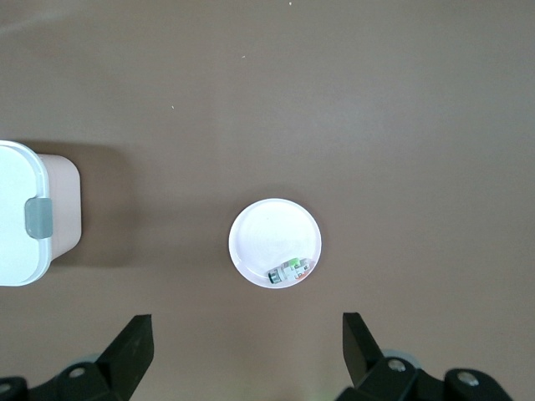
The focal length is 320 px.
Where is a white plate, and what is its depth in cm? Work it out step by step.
Position in the image: (273, 231)
Edges: (229, 243), (321, 243)
Size in pixels = 321 − 229 = 92 px
Physical size ≈ 18.4 cm
Depth = focal length × physical size ÷ size in pixels = 320 × 18.4 ÷ 92 = 64.0 cm
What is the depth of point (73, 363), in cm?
72.1
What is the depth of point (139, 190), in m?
0.659
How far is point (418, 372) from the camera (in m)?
0.101
